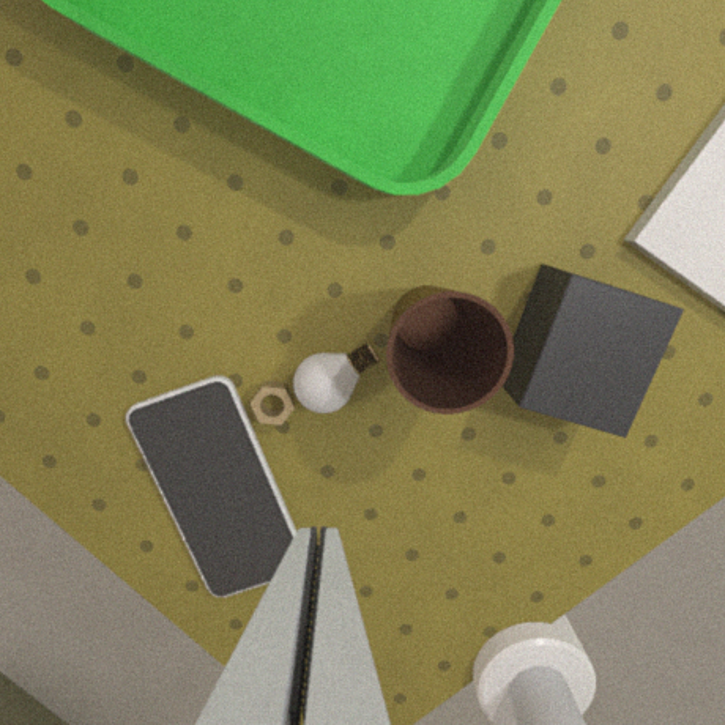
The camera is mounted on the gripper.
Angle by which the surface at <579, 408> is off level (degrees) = 0
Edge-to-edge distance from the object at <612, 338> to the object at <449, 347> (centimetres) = 3.0
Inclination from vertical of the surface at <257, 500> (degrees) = 90
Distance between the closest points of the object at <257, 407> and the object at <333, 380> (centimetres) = 0.7
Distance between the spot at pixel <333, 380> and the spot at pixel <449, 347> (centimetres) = 8.1
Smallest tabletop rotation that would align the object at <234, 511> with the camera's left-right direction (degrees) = 71
